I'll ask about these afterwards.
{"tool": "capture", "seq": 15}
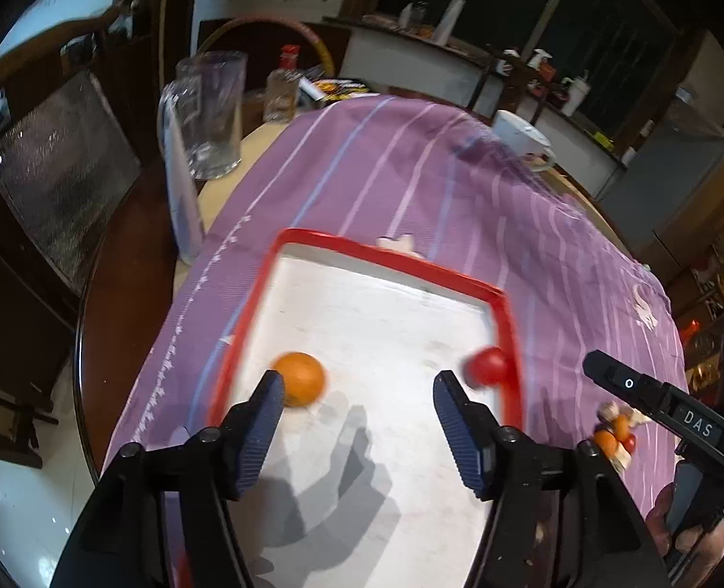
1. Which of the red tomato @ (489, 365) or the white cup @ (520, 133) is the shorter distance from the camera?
The red tomato
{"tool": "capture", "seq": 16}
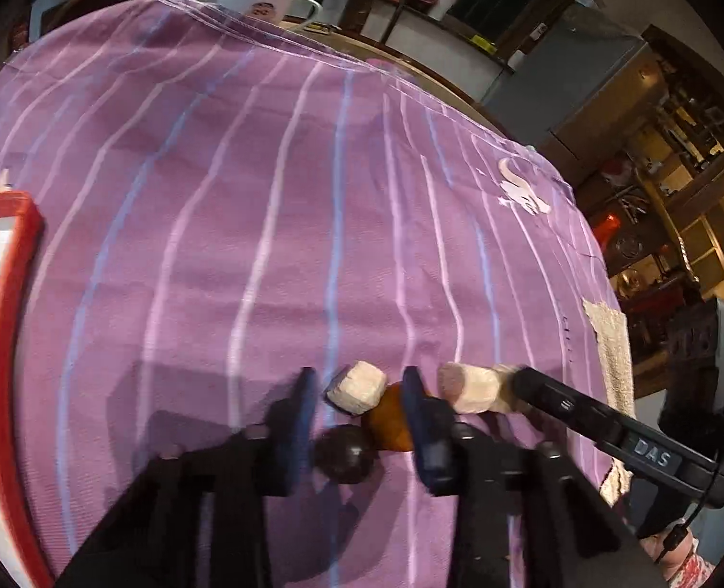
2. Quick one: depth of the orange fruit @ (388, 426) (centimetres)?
Approx. 11.7 centimeters
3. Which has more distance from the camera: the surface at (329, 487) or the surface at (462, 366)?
The surface at (462, 366)
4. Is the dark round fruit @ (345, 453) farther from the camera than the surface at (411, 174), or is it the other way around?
The surface at (411, 174)
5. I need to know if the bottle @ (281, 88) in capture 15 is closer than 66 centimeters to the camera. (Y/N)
Y
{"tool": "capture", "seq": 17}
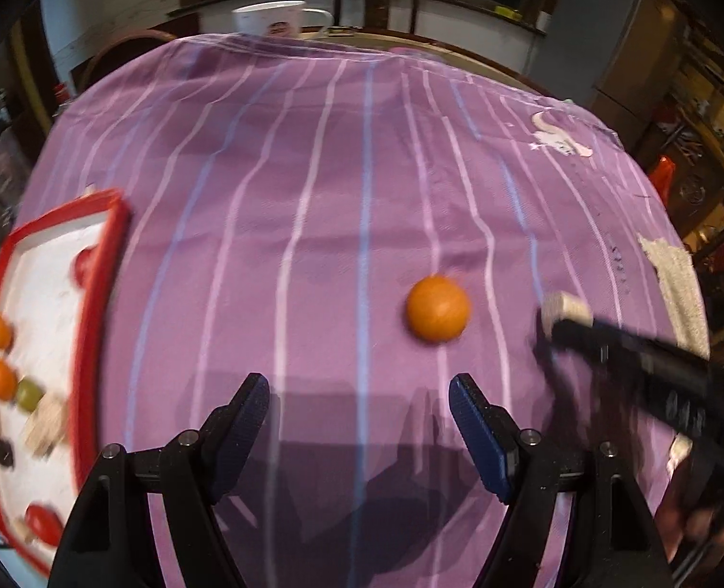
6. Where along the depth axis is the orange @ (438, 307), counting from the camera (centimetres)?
Approx. 14.0 centimeters
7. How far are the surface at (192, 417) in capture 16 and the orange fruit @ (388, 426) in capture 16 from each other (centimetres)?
Approx. 8.5 centimeters
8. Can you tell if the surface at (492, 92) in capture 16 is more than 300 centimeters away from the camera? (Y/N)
N
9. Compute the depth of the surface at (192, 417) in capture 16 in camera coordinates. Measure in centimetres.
Approx. 10.2 centimeters
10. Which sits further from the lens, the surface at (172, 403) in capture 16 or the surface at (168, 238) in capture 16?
The surface at (168, 238) in capture 16
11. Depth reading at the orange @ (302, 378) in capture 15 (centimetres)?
Approx. 15.9 centimeters
